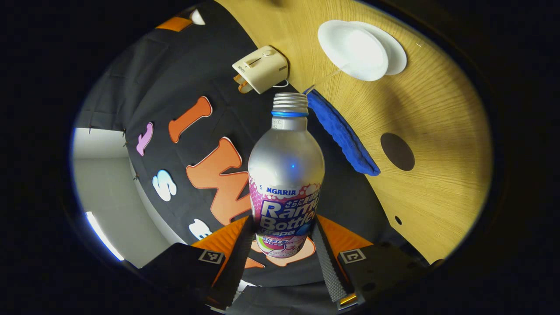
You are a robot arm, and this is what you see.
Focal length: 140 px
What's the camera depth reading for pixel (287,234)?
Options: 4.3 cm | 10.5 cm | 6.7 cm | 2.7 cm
10.5 cm
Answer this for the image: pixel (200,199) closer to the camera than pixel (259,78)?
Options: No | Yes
No
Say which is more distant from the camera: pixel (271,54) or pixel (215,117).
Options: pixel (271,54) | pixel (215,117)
pixel (215,117)
